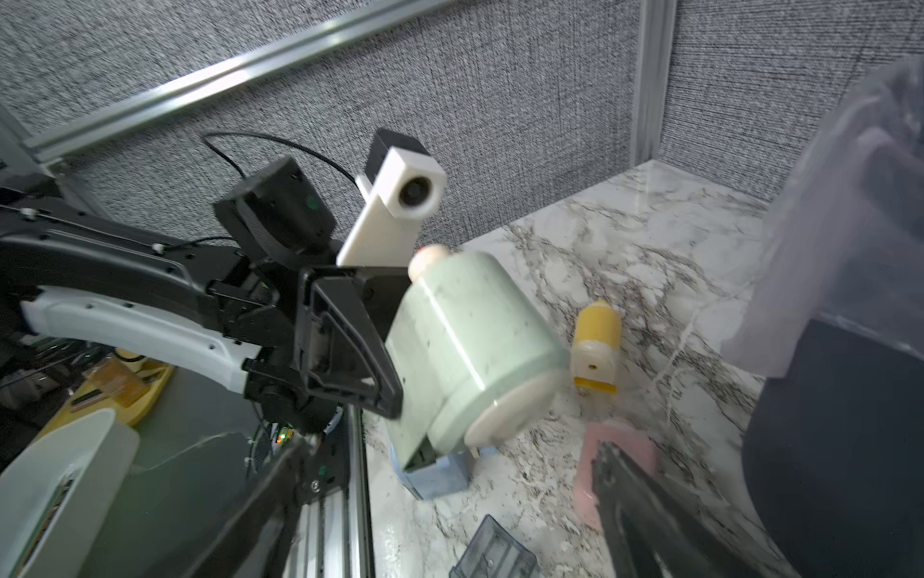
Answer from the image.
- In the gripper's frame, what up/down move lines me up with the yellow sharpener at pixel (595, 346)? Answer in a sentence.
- The up/down offset of the yellow sharpener at pixel (595, 346) from the tool axis, in the end effector's frame, is 4.6 in down.
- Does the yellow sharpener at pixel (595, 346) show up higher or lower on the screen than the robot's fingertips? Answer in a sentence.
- In the shot, the yellow sharpener at pixel (595, 346) appears higher than the robot's fingertips.
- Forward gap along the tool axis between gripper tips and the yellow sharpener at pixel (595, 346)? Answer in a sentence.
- The fingertips would draw level with the yellow sharpener at pixel (595, 346) after a forward move of 8.2 in.
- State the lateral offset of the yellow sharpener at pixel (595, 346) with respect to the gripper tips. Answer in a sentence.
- Seen from the wrist camera, the yellow sharpener at pixel (595, 346) is offset from the fingertips by 5.8 in right.
